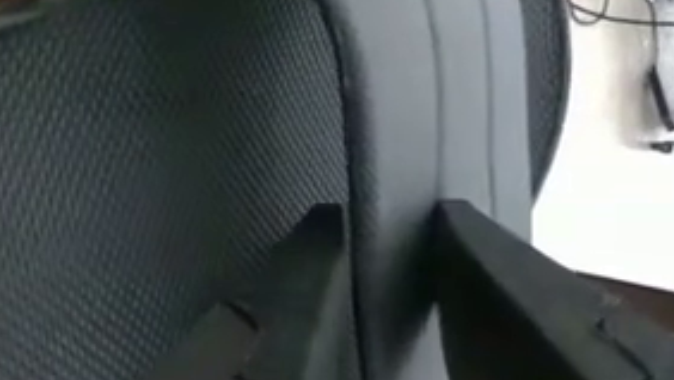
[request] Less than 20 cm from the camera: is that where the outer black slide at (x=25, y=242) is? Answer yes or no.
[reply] yes
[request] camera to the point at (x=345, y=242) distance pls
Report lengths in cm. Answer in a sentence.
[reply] Measured from the camera, the point at (x=345, y=242) is 9.4 cm away.
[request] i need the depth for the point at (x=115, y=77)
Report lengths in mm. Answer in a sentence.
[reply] The distance between the lens and the point at (x=115, y=77) is 128 mm.
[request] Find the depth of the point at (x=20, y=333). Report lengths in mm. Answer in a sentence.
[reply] The distance from the camera to the point at (x=20, y=333) is 124 mm.
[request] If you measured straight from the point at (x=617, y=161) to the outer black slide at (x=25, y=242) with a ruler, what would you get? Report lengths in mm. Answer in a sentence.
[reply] The real-world distance between the point at (x=617, y=161) and the outer black slide at (x=25, y=242) is approximately 2343 mm.
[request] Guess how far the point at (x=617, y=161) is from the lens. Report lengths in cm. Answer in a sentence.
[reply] In this image, the depth of the point at (x=617, y=161) is roughly 229.5 cm.
